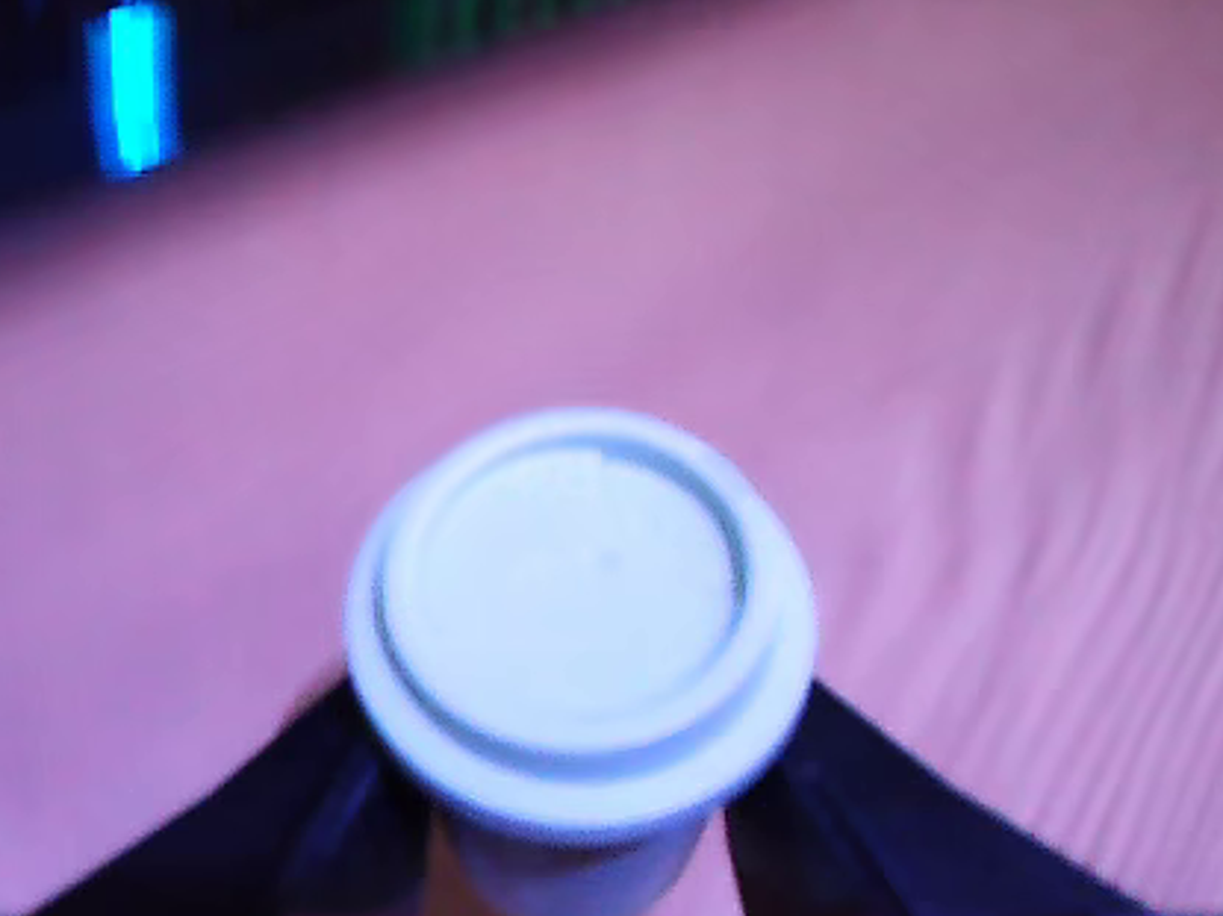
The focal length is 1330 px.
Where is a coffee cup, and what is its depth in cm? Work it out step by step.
Pixel: (582, 631)
Edges: (442, 457), (711, 815)
Span in the image = √((711 − 442)² + (815 − 457)²) = 448 px
Real span ≈ 3.4 cm
Depth = focal length × real span ÷ span in the image = 1330 × 3.4 ÷ 448 = 10.1 cm
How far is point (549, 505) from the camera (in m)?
0.104
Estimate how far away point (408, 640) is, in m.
0.095
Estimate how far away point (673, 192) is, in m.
0.263
